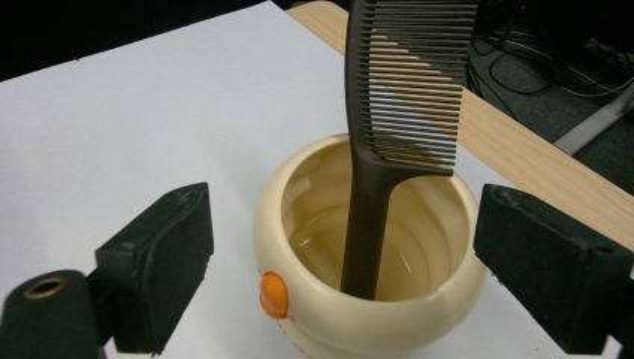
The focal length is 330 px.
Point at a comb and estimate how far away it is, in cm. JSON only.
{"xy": [408, 41], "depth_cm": 9.9}
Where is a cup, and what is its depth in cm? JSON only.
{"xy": [337, 325], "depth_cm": 11.3}
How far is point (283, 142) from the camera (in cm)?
28.8
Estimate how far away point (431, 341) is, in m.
0.119
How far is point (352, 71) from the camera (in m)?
0.101
